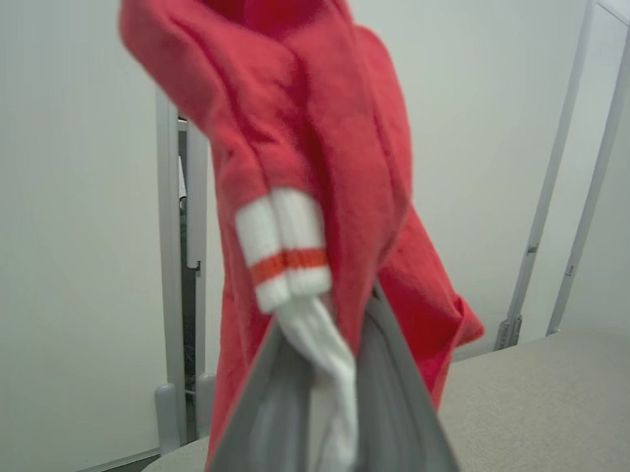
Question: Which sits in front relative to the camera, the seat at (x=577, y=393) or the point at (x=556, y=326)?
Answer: seat at (x=577, y=393)

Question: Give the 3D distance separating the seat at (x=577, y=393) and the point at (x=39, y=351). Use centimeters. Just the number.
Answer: 93.1

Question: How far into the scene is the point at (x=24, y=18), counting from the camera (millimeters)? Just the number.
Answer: 424

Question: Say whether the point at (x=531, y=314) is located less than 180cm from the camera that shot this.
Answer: yes

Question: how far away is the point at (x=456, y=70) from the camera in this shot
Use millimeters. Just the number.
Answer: 684

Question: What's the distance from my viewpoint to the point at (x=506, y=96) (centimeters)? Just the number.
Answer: 76.3

